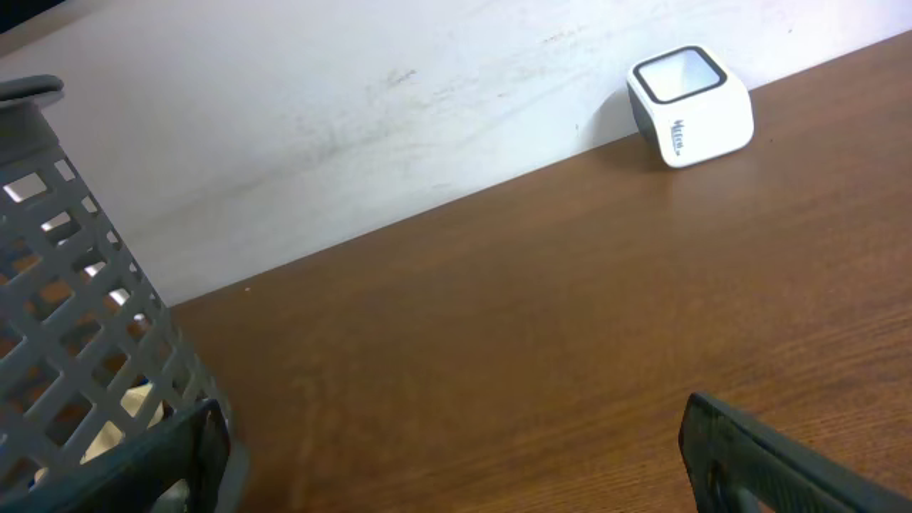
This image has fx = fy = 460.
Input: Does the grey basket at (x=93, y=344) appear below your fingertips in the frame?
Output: No.
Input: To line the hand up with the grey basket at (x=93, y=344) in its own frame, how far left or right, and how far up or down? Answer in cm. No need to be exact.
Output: Left: 19 cm, down: 7 cm.
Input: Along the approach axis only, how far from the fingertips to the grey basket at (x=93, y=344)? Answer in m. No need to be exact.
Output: Approx. 0.12 m.
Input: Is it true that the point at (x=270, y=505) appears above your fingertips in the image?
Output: No.
